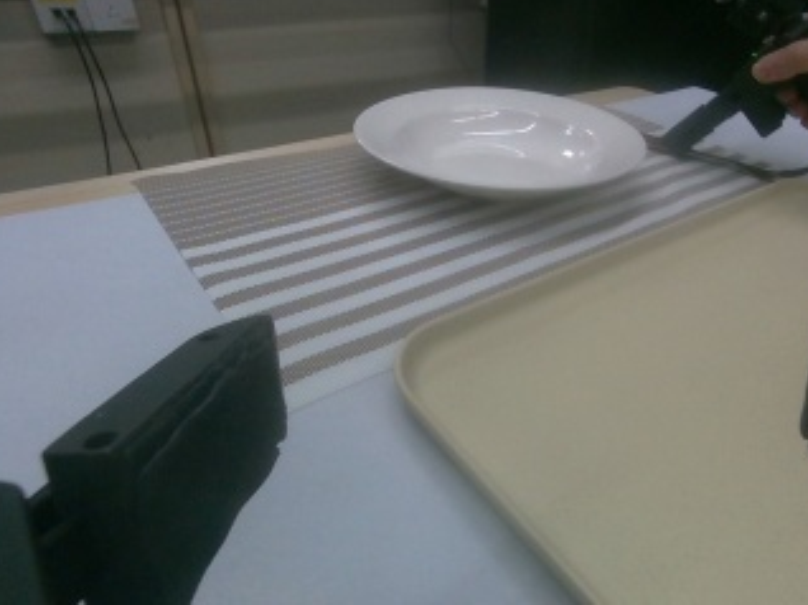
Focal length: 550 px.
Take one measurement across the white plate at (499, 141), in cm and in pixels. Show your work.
Actual size ~ 20.4 cm
Edge pixels: (353, 133), (642, 153)
Size in the image = sqrt((642 - 353)**2 + (153 - 133)**2) = 290 px
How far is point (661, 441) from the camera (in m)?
0.218
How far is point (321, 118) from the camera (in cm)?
157.1
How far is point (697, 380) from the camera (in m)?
0.246
